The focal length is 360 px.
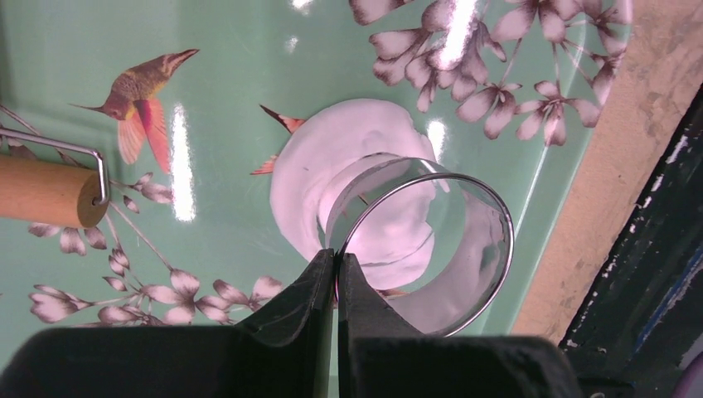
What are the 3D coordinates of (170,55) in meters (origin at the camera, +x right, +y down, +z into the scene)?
(-0.090, -0.070, 0.170)

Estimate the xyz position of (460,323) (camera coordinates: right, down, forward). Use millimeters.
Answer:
(47, 55, 160)

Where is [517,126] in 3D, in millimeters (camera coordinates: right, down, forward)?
(92, -43, 203)

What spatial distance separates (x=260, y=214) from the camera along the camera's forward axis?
21.2 cm

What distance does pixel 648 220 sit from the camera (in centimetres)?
24.2

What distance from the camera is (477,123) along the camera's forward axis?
0.654 feet

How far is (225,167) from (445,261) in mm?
151

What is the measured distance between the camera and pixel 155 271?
223mm

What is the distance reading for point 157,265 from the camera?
0.221m

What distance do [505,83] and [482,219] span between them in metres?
0.077

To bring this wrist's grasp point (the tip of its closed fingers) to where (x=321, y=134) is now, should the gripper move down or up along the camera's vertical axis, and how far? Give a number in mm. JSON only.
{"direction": "up", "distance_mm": 59}

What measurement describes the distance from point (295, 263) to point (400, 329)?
165 mm

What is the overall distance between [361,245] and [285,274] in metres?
0.055

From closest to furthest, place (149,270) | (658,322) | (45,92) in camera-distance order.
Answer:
(45,92) < (149,270) < (658,322)

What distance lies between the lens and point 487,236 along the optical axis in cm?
17.0

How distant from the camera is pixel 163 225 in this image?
0.209 metres

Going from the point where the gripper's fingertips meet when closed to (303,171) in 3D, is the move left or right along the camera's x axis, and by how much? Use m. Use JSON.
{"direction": "left", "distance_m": 0.020}

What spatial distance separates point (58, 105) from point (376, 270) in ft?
0.640

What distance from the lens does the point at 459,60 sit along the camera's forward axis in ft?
0.602

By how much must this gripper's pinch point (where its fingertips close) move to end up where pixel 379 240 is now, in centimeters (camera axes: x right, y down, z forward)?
(2.2, -0.1, 7.0)

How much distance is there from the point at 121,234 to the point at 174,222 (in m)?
0.033

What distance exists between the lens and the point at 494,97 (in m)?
0.194

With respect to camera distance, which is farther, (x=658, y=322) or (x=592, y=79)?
(x=658, y=322)

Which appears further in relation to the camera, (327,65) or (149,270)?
(149,270)

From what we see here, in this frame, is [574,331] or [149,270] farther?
[574,331]

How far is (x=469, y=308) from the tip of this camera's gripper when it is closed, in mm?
66

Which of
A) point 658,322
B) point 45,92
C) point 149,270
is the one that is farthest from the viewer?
point 658,322
